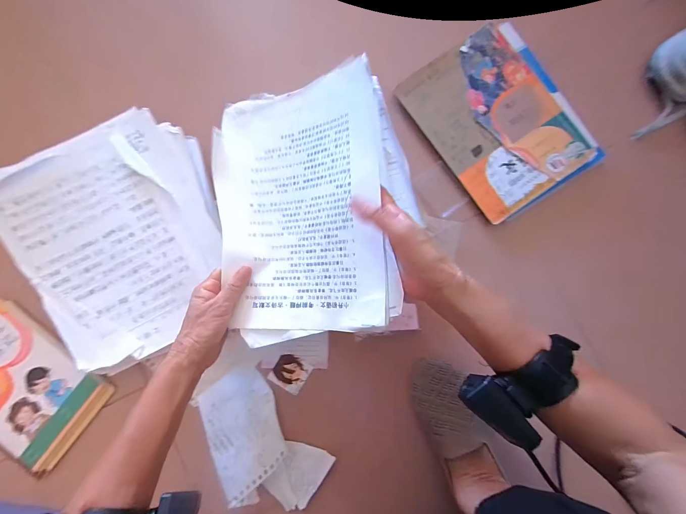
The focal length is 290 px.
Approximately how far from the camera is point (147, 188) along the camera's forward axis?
1.351ft

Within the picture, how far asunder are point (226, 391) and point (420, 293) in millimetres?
298

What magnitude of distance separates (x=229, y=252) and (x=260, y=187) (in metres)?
0.095

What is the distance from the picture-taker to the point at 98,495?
9.24 inches

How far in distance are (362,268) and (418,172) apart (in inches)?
8.03

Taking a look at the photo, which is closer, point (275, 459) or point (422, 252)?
point (422, 252)

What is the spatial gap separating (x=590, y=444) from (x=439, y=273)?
0.192 meters

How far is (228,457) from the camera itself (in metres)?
0.392

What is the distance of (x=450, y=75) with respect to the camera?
43.7cm

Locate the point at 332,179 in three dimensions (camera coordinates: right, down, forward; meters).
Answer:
(-0.012, -0.091, 0.347)

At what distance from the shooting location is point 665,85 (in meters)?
0.419

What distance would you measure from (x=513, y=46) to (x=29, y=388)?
862mm

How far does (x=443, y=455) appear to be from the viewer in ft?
1.218

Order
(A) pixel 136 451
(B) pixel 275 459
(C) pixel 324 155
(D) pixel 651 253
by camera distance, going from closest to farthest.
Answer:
1. (A) pixel 136 451
2. (C) pixel 324 155
3. (B) pixel 275 459
4. (D) pixel 651 253

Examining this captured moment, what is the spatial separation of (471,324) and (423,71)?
37.6cm

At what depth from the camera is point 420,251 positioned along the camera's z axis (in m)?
0.274

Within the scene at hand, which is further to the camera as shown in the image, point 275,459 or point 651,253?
point 651,253

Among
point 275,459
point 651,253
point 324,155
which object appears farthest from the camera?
point 651,253

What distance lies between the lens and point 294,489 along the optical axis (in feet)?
1.316

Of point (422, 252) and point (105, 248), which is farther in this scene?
point (105, 248)

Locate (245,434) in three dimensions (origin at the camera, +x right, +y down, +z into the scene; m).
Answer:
(-0.133, 0.242, 0.399)

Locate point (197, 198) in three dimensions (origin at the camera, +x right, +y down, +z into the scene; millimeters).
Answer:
(-205, -83, 415)

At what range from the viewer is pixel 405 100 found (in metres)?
0.440
